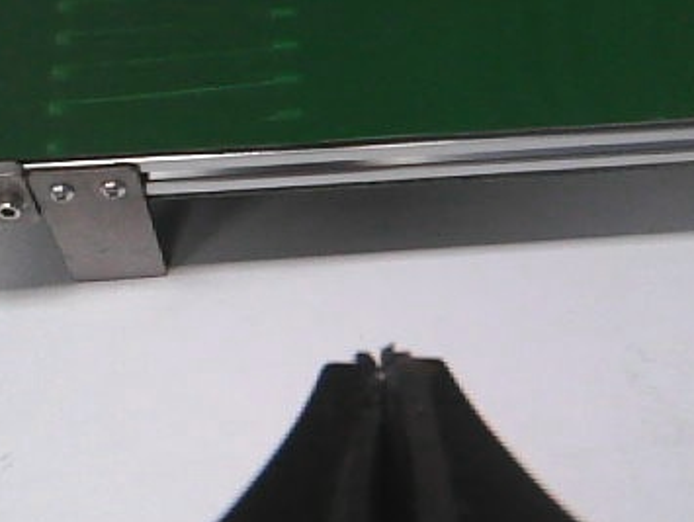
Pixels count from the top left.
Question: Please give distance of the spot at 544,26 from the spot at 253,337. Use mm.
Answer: That's roughly 150 mm.

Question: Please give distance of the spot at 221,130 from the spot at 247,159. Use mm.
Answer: That's roughly 13 mm.

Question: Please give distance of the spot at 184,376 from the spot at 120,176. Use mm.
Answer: That's roughly 77 mm.

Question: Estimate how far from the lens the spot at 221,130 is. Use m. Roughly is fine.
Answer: Depth: 0.30 m.

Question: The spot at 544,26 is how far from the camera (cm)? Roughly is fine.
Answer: It's 33 cm away.

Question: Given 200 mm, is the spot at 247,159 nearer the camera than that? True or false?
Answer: False

